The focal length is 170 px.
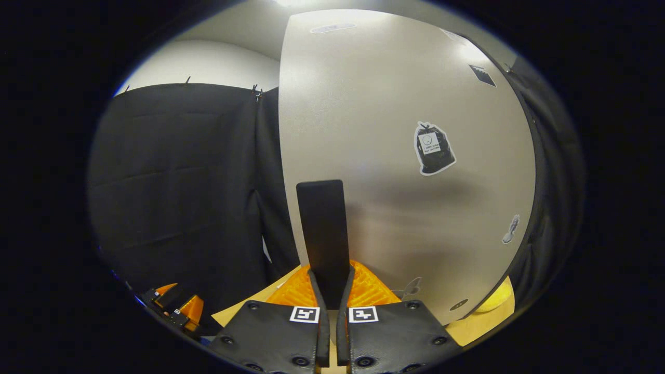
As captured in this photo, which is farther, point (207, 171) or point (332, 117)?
point (207, 171)

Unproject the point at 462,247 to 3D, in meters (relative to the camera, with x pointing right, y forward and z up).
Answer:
(0.156, 0.144, -0.078)

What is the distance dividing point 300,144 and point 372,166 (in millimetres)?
82

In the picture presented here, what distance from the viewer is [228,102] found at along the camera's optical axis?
724 mm

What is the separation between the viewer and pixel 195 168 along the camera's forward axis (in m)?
0.628

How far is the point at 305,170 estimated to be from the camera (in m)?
0.173

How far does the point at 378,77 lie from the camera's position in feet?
0.466

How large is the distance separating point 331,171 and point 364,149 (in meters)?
0.043

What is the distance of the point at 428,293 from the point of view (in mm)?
159

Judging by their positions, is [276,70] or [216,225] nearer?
[216,225]

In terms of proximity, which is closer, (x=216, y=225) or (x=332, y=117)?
(x=332, y=117)

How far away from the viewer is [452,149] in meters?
0.136

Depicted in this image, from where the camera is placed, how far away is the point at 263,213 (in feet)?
3.290

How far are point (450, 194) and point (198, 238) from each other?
3.368 ft

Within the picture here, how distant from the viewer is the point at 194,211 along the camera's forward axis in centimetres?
63.4

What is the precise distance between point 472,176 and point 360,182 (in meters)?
0.129

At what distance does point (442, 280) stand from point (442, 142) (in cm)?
19.5

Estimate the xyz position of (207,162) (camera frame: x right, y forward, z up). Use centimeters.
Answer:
(-67.7, 68.5, 17.3)

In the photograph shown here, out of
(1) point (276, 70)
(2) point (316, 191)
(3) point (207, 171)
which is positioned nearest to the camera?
(2) point (316, 191)

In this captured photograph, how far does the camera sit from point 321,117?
16.5 centimetres

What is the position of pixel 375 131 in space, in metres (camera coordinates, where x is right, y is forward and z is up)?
(0.043, 0.153, 0.068)

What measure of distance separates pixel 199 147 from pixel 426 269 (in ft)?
3.323

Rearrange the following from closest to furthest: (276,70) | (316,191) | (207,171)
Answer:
(316,191) < (207,171) < (276,70)
